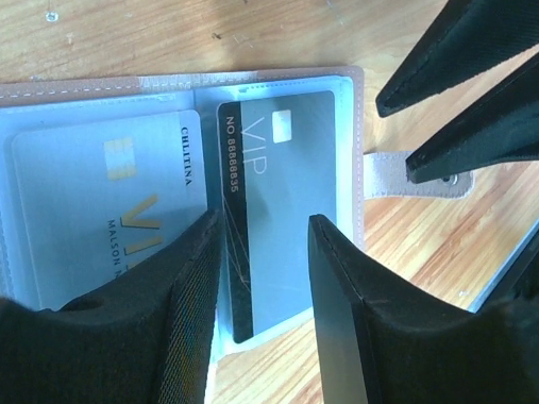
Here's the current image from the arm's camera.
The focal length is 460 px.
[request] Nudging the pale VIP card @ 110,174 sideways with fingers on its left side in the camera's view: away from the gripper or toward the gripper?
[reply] Toward the gripper
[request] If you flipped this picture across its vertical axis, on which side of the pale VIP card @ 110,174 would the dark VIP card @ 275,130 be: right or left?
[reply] Left
